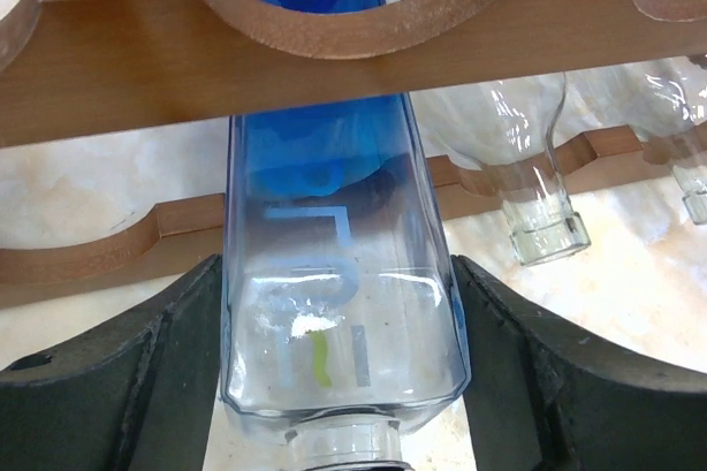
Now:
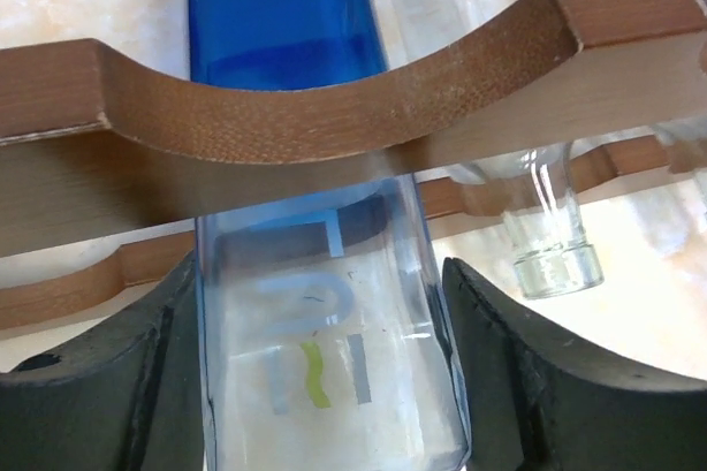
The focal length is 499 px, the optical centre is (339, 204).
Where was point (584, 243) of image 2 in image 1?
[571, 212]
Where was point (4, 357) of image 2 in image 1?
[35, 319]
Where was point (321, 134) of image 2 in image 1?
[341, 41]
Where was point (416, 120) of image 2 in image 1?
[414, 32]
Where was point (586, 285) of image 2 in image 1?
[575, 247]
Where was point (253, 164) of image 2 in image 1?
[290, 52]
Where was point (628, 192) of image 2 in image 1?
[611, 186]
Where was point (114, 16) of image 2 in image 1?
hidden
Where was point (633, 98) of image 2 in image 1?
[585, 27]
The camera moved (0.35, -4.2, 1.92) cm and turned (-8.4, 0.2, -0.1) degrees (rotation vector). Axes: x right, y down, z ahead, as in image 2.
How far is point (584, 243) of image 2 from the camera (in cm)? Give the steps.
In image 1: (571, 212)
Lens distortion: small
With the camera's turn undone = (571, 212) rotated by (8.4, -0.2, 0.1) degrees = (571, 139)
Disparity in y = 139 - 243 = -104 px
Pixels from centre = 139 - 204 = -65 px
Depth = (focal length · move down - pixels from centre · move ahead) / disparity = (499 · (-4.2) - (-65) · 1.92) / (-104) = (-2095.8 - (-124.8)) / (-104) = -1971 / (-104) = 19.0 cm
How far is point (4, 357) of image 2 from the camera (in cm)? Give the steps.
In image 1: (35, 319)
Lens distortion: small
With the camera's turn undone = (35, 319) rotated by (8.4, -0.2, 0.1) degrees = (39, 244)
Disparity in y = 244 - 357 = -113 px
Pixels from centre = 244 - 204 = 40 px
Depth = (focal length · move down - pixels from centre · move ahead) / disparity = (499 · (-4.2) - 40 · 1.92) / (-113) = (-2095.8 - 76.8) / (-113) = -2172.6 / (-113) = 19.2 cm
